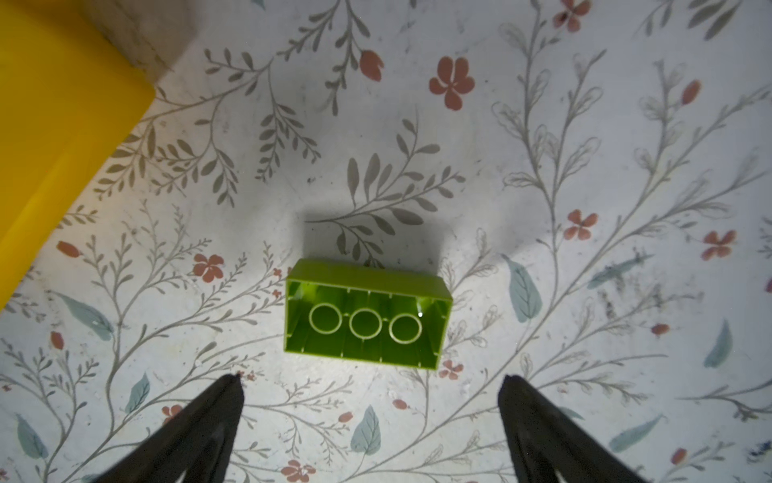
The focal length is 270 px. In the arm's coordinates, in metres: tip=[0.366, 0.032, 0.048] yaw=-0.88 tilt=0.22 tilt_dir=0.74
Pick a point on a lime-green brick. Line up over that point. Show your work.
Lime-green brick: at (358, 312)
Spot straight below the gripper: (376, 356)
Error right in the image ≈ -0.008 m
Error up in the image ≈ 0.017 m
Image right, in the arm's axes = (cos(yaw), sin(yaw)) = (cos(-0.88), sin(-0.88)) = (0.637, -0.771)
Image up, in the arm's axes = (-sin(yaw), cos(yaw)) = (0.771, 0.637)
Move = error right × image right + error up × image up = -0.008 × (0.637, -0.771) + 0.017 × (0.771, 0.637) = (0.008, 0.017) m
Target = tip + move = (0.366, 0.032) + (0.008, 0.017) = (0.374, 0.049) m
Distance to move = √(0.008² + 0.017²) = 0.019 m
Already lined up (within 0.02 m)? 0.019 < 0.02, so yes
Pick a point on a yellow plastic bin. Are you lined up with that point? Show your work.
Yellow plastic bin: at (76, 96)
Spot straight below the gripper: (376, 356)
Error right in the image ≈ -0.082 m
Error up in the image ≈ 0.089 m
Image right, in the arm's axes = (cos(yaw), sin(yaw)) = (cos(-0.88), sin(-0.88)) = (0.637, -0.771)
Image up, in the arm's axes = (-sin(yaw), cos(yaw)) = (0.771, 0.637)
Move = error right × image right + error up × image up = -0.082 × (0.637, -0.771) + 0.089 × (0.771, 0.637) = (0.016, 0.120) m
Target = tip + move = (0.366, 0.032) + (0.016, 0.120) = (0.382, 0.152) m
Distance to move = √(0.016² + 0.120²) = 0.121 m
Lined up (within 0.02 m)? 0.121 ≥ 0.02, so no
